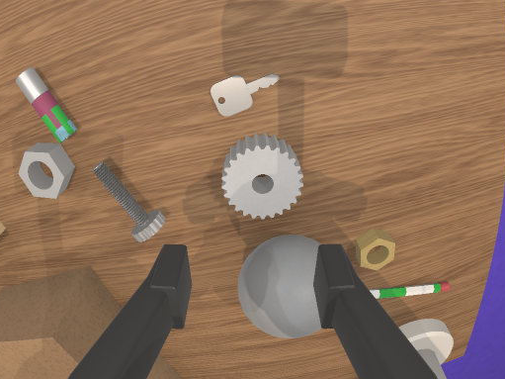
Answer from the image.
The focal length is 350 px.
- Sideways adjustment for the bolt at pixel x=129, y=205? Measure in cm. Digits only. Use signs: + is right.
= -8
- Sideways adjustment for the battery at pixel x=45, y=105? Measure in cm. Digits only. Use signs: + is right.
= -12
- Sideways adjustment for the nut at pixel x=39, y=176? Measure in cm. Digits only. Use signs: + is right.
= -14
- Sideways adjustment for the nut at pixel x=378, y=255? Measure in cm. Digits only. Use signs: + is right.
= 9
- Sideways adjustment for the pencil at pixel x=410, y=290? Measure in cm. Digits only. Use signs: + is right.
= 13
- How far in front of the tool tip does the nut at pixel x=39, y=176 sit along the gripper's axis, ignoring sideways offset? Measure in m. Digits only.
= 0.08
